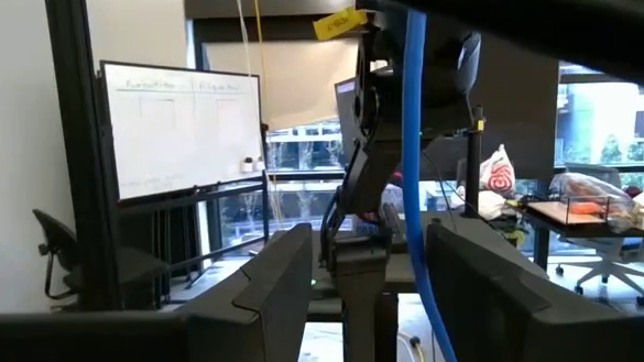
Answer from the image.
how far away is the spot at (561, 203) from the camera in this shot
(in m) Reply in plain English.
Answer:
2.1m, roughly.
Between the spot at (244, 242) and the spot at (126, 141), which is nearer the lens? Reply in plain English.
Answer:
That's the spot at (126, 141).
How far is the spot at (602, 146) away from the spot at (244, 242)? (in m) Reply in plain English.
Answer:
The distance is about 3.4m.
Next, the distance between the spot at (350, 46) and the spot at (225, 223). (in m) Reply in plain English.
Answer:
About 2.0m, straight-line.
